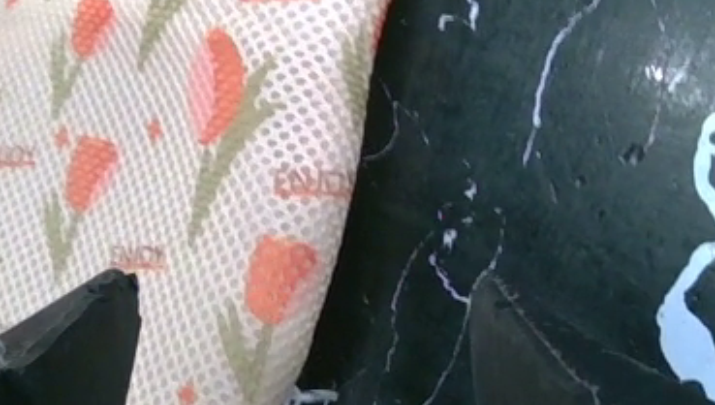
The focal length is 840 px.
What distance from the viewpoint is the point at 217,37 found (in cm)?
21.3

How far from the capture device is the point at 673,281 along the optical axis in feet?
0.656

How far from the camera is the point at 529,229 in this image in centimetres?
21.4

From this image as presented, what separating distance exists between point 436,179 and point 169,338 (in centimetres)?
8.0

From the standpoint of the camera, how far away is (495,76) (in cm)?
21.9

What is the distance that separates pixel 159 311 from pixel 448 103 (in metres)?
0.092

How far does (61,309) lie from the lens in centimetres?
12.1

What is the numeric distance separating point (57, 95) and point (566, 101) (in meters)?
0.147

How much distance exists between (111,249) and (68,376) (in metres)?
0.121

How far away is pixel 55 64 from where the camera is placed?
0.250 m

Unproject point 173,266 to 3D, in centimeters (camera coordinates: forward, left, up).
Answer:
(21.2, 4.7, -1.6)

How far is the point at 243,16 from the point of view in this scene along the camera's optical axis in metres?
0.209

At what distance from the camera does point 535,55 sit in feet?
0.706

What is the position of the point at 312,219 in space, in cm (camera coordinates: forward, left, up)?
(20.0, 1.1, -0.4)

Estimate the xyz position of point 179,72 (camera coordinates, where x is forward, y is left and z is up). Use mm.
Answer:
(221, 47, 34)

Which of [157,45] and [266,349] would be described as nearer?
[266,349]

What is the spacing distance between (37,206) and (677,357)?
0.581 feet

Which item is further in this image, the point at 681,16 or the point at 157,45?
the point at 157,45

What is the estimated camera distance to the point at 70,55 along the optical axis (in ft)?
0.809

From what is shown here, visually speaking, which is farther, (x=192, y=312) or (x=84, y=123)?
(x=84, y=123)

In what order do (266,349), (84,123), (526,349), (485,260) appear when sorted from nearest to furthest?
(526,349), (266,349), (485,260), (84,123)

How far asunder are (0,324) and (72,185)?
0.047 m

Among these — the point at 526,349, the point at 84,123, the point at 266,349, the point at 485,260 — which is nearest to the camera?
the point at 526,349
